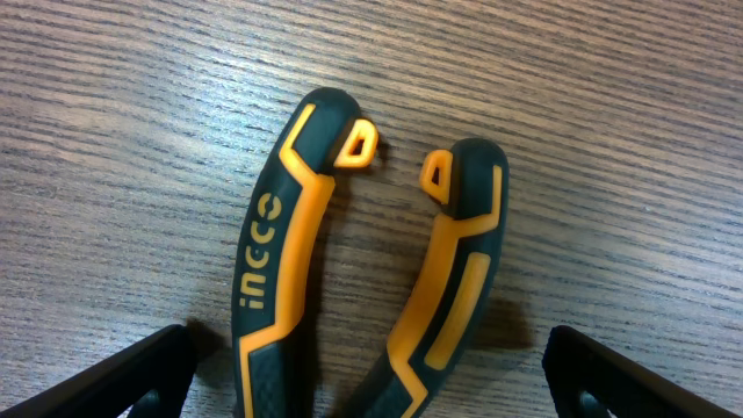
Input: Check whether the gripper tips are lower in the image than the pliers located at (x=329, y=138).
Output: yes
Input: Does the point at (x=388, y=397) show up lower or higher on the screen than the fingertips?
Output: lower
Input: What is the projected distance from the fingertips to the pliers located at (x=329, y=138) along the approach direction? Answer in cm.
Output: 0.5 cm
